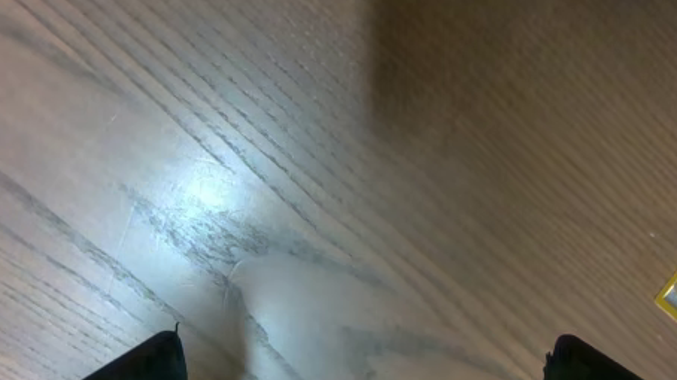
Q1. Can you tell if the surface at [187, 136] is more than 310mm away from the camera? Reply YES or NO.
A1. NO

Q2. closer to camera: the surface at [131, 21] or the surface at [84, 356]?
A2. surface at [131, 21]

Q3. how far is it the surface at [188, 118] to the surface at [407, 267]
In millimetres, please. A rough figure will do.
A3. 120

